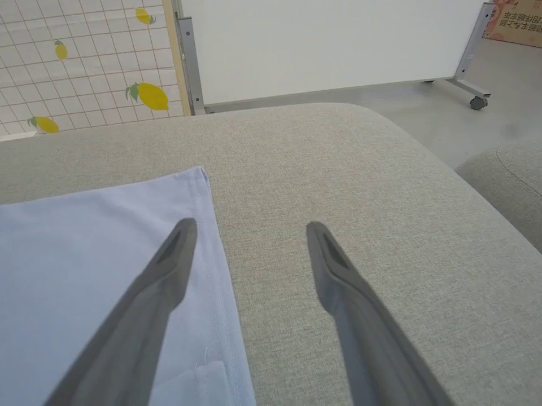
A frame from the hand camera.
Q: Next: pixel 454,136 or pixel 23,316, which is closer to the camera?
A: pixel 23,316
Q: Pixel 350,351 and pixel 333,252: which one is nearer to the camera?
A: pixel 350,351
Q: How far does the camera sit from pixel 11,342?
A: approx. 16.4 cm
Q: Less than 78 cm between the lens and pixel 384,62? True or false?
A: false
Q: What's the z-distance of pixel 493,225 from the camera?
A: approx. 28.0 cm
